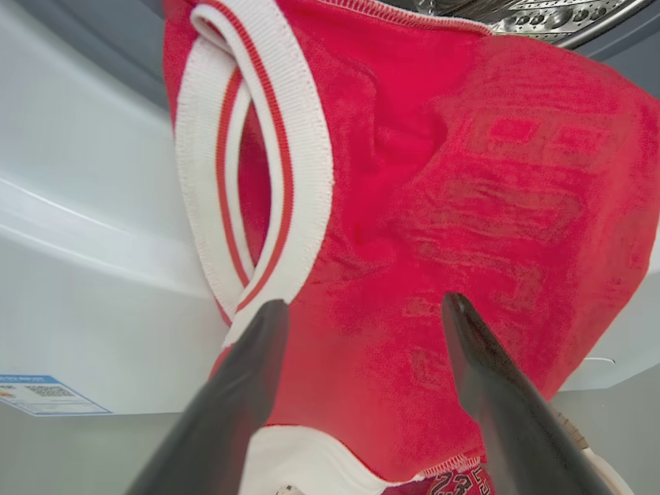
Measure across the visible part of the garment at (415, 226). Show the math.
Physical size: about 22.6 cm
Edge pixels: (410, 13), (423, 479)
Size in the image = sqrt((423 - 410)^2 + (479 - 13)^2) = 466 px
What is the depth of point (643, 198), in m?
0.144
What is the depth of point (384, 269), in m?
0.154
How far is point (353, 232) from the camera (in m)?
0.143
